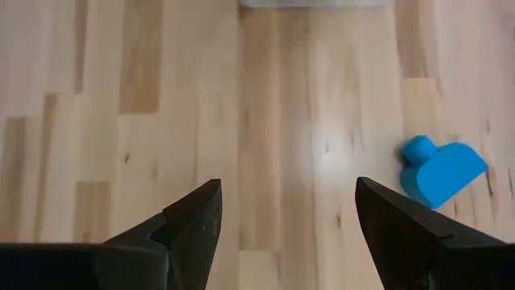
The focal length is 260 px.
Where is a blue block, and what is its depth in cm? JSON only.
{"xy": [442, 171], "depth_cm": 23.4}
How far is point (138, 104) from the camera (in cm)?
28.5
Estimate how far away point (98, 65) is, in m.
0.29
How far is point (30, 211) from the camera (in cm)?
27.6
